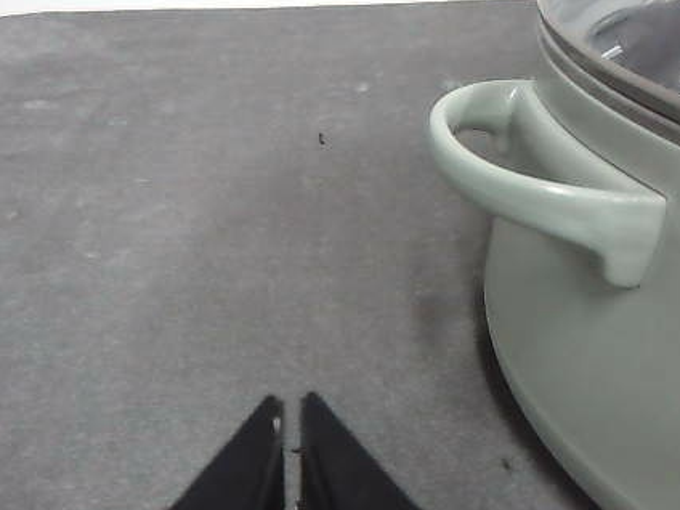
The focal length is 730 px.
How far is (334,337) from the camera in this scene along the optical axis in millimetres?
317

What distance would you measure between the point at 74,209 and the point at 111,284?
8.0 cm

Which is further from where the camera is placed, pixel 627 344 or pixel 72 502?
pixel 72 502

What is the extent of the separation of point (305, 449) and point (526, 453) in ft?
0.586

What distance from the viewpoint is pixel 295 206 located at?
0.406 meters

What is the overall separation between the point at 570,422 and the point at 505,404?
0.057m

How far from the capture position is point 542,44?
0.211 meters

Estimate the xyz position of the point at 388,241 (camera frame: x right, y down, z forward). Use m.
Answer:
(0.025, -0.007, 0.376)

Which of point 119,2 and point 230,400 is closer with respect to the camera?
point 230,400

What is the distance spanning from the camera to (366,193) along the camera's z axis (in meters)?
0.416

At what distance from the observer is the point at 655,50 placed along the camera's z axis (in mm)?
285

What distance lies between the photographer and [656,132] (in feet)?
0.539

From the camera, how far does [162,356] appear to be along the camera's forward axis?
0.308 metres

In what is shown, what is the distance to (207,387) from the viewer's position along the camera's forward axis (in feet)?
0.960

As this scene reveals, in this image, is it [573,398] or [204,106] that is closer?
[573,398]

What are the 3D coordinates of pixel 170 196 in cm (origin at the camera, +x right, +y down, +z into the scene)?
(-9.8, -3.4, 41.6)

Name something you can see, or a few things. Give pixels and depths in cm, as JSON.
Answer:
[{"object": "bare bench", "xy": [87, 257], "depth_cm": 36.7}]

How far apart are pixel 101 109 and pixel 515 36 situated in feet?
1.145
